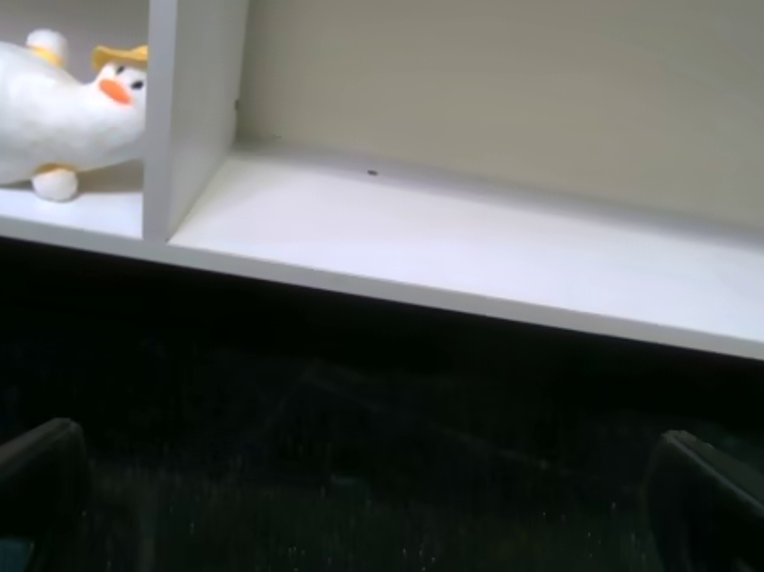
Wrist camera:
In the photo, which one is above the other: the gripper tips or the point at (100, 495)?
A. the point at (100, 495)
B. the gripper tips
B.

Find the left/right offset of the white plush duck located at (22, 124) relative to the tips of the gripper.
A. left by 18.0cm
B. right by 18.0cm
A.

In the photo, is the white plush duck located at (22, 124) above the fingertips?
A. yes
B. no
A.

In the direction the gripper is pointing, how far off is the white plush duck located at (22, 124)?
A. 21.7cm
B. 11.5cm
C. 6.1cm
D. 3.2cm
A.

